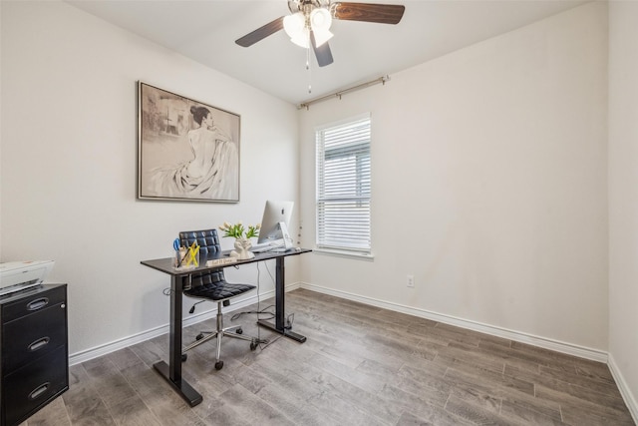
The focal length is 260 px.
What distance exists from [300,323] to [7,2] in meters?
3.32

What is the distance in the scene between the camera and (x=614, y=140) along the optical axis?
6.09 feet

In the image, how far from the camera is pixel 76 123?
2.02 meters

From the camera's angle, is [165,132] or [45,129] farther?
[165,132]

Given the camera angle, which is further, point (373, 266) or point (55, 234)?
point (373, 266)

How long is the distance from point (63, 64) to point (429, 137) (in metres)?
3.23

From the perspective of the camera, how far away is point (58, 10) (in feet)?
6.38

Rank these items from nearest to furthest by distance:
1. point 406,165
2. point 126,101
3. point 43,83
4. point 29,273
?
point 29,273
point 43,83
point 126,101
point 406,165

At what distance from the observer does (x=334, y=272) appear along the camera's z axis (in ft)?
11.9

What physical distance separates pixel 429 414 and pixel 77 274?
2.64 m

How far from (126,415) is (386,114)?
3416 mm

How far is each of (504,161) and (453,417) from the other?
2.09 meters

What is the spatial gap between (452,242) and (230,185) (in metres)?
2.50

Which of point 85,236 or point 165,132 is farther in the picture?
point 165,132

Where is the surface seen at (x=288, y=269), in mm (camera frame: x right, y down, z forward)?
(-447, 835, 3855)

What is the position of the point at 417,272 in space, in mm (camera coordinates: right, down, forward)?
(1089, 663, 2908)

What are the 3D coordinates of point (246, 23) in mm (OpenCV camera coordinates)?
(-616, -1613, 2234)

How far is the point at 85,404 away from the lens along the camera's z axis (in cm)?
158

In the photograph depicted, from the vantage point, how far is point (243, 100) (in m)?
3.24

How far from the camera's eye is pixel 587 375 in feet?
6.09

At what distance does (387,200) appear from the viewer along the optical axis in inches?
123

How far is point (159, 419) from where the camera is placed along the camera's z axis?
147 cm

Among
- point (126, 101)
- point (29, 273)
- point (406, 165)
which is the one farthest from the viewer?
point (406, 165)
